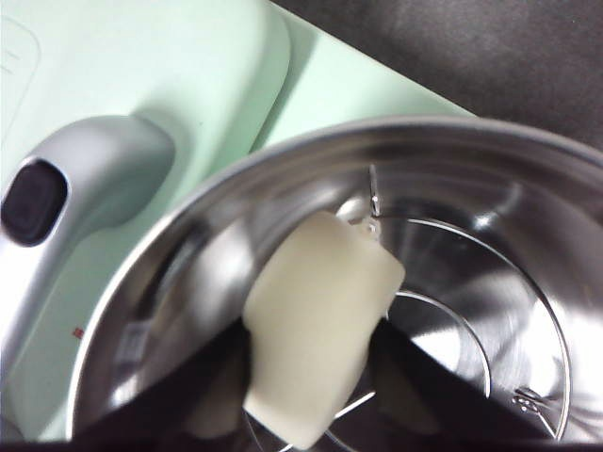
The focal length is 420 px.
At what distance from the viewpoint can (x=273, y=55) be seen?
0.153m

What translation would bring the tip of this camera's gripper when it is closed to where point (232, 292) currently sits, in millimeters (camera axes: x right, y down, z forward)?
(-28, -6, 23)

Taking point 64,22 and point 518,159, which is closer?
point 518,159

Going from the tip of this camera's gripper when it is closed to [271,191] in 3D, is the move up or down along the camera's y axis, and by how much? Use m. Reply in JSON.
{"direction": "up", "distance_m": 0.040}

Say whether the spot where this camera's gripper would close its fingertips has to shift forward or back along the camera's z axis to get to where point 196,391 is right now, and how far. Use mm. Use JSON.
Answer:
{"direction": "back", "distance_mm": 42}

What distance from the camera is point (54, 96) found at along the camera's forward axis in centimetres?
14.4

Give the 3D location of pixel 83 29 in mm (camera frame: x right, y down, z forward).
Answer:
(-74, -64, 139)

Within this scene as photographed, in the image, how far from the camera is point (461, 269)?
152mm

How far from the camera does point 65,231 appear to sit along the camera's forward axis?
0.113 m

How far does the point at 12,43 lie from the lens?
0.143 metres

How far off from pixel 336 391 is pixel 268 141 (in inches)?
4.65

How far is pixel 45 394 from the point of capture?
6.12 inches

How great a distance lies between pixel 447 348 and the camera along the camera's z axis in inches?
6.17

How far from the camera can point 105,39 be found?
13.8cm

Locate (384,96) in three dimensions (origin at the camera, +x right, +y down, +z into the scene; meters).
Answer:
(0.033, -0.056, 0.185)

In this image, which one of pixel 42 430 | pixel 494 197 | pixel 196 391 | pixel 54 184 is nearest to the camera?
pixel 196 391

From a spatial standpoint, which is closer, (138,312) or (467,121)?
(467,121)

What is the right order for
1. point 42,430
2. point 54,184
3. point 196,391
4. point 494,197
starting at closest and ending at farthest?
point 196,391, point 54,184, point 494,197, point 42,430

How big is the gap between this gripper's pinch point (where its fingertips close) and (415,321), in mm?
50

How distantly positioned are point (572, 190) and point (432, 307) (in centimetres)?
6.1

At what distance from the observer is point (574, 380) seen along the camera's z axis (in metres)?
0.144

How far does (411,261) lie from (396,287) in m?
0.042

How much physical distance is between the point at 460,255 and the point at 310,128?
0.085m

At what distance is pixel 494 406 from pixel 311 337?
0.145 feet

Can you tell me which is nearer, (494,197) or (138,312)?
(138,312)

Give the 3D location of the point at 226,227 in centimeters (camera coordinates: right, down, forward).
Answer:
(-2.7, 0.1, 13.9)
